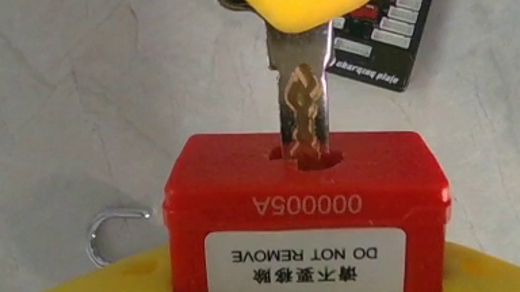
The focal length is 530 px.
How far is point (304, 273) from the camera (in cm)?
7.0
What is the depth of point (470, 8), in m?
0.292
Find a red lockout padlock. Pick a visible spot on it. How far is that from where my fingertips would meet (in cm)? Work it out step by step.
Where the fingertips would meet: at (309, 274), depth ≈ 9.3 cm
Red lockout padlock: at (308, 271), depth ≈ 7.0 cm
Forward = object depth - fingertip depth = 7.0 - 9.3 = -2.3 cm
Right of the fingertips ≈ 0.0 cm
Down from the fingertips ≈ -0.9 cm
Total distance = √(forward² + right² + down²) = √((-2.3)² + 0.0² + (-0.9)²) = 2.5 cm
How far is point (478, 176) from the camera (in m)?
0.288
